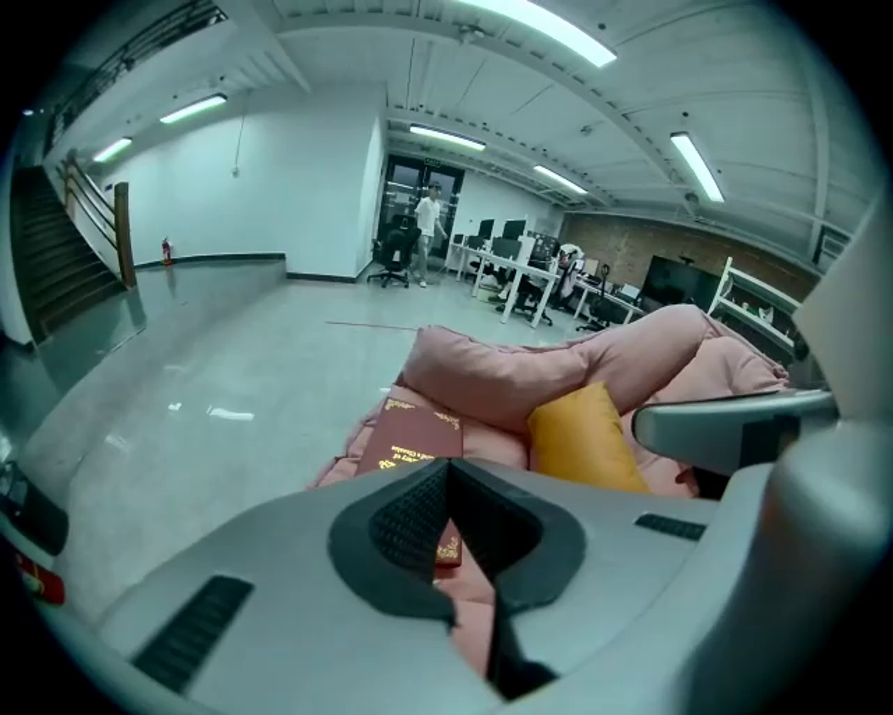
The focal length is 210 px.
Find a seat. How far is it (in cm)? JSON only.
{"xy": [395, 254], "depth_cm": 261.7}
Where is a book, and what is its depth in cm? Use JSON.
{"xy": [410, 433], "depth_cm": 36.7}
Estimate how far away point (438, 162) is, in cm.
375.7
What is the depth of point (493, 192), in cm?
437.5
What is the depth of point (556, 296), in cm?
292.3
